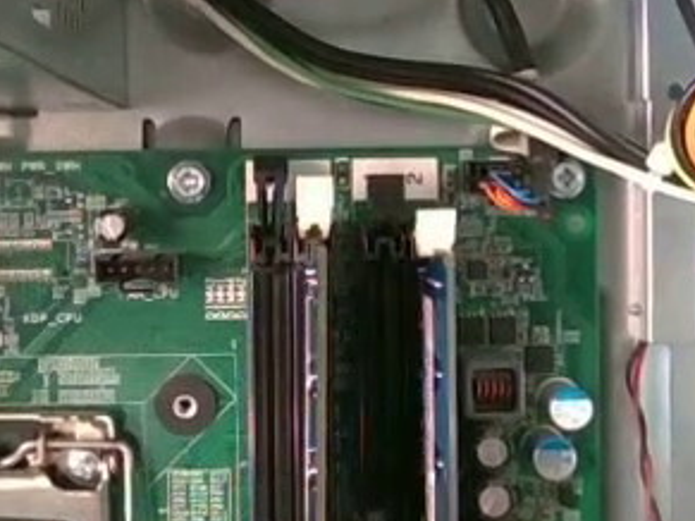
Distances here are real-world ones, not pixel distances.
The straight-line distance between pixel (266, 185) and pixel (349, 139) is 2.2cm.
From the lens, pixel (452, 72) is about 18.2cm away.
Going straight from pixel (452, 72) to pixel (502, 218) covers 3.0cm.
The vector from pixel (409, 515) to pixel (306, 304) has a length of 4.2cm.
